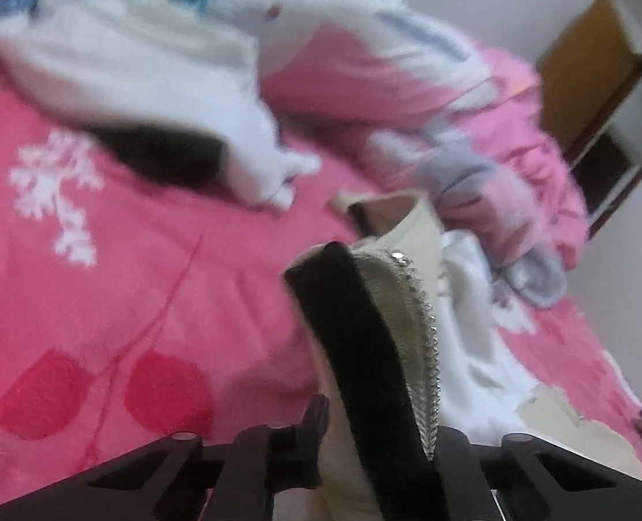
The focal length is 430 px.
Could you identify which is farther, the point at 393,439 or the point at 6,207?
the point at 6,207

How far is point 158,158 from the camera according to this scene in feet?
1.037

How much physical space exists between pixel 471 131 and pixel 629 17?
2559mm

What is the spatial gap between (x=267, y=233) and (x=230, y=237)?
4.7 cm

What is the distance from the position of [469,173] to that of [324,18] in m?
0.321

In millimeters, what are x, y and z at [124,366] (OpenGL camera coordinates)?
(-87, -44, -173)

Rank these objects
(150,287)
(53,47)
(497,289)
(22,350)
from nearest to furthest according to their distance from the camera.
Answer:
(22,350)
(150,287)
(53,47)
(497,289)

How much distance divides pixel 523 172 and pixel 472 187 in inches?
17.86

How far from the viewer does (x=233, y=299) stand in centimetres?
25.8

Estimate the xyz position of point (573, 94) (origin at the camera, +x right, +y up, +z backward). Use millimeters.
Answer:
(1511, 1070, -2182)

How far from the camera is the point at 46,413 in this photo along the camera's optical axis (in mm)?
131

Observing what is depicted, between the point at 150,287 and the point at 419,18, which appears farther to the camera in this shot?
the point at 419,18

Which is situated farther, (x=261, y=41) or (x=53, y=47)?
(x=261, y=41)

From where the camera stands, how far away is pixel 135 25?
368mm

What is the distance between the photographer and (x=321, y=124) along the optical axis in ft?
2.319

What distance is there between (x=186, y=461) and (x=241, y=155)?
0.295 m

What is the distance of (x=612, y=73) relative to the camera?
83.75 inches

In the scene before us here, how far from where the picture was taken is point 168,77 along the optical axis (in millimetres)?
340

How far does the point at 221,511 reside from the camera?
6.1cm

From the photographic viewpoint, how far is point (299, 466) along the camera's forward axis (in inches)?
3.40

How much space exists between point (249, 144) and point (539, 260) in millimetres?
601

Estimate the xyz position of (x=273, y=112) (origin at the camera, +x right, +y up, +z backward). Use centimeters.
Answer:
(-8.1, 24.7, -68.5)

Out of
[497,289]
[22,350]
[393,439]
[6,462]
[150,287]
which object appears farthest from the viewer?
[497,289]
